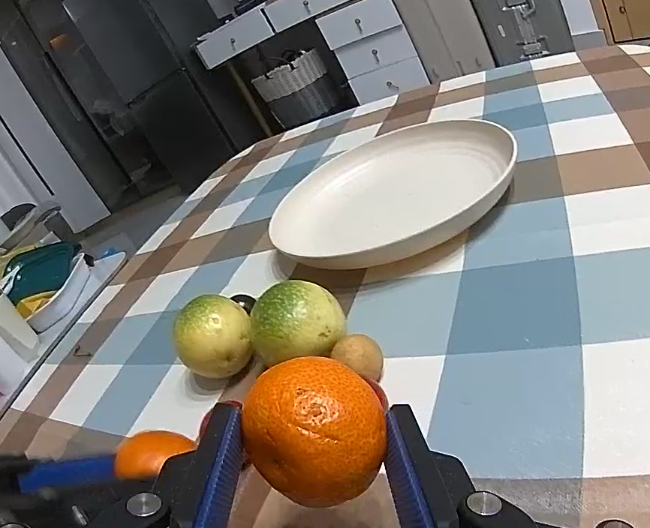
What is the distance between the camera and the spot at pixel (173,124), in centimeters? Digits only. 230.6
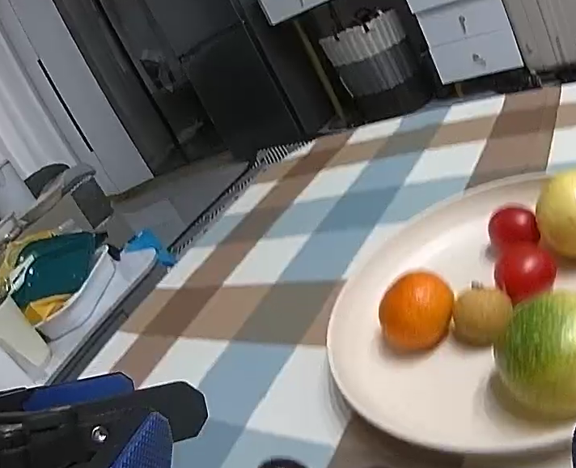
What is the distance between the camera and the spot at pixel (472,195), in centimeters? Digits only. 30.5
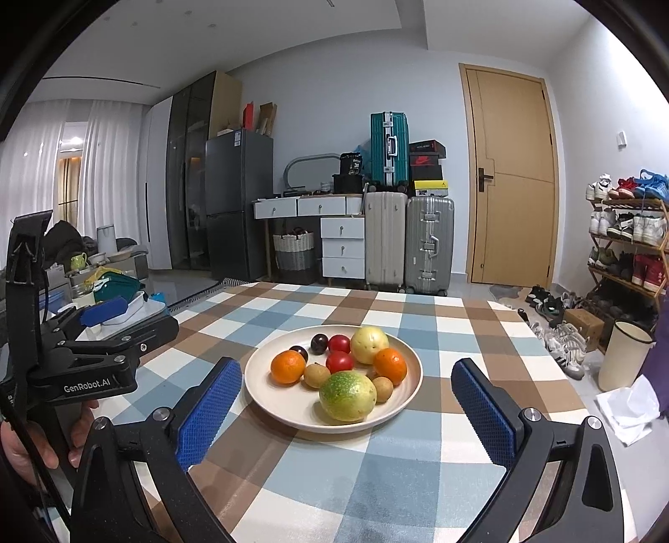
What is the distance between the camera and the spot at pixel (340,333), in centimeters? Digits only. 36.2
